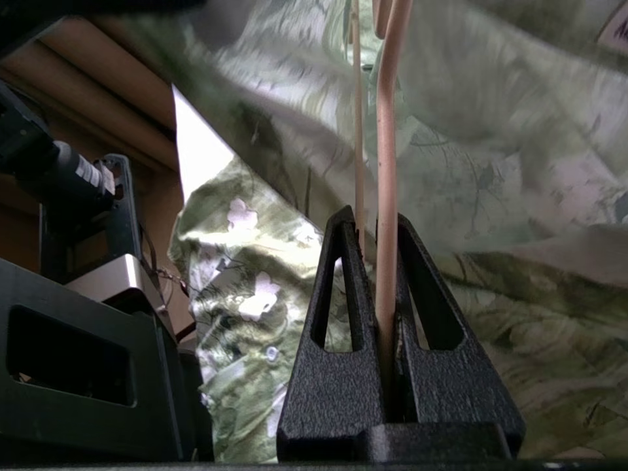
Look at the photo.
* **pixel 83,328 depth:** 41.0 centimetres
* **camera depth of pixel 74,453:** 33.3 centimetres
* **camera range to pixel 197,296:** 48.0 centimetres
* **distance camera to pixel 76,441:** 33.3 centimetres
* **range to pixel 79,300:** 42.5 centimetres
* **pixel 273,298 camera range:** 40.4 centimetres
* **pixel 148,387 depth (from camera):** 45.4 centimetres
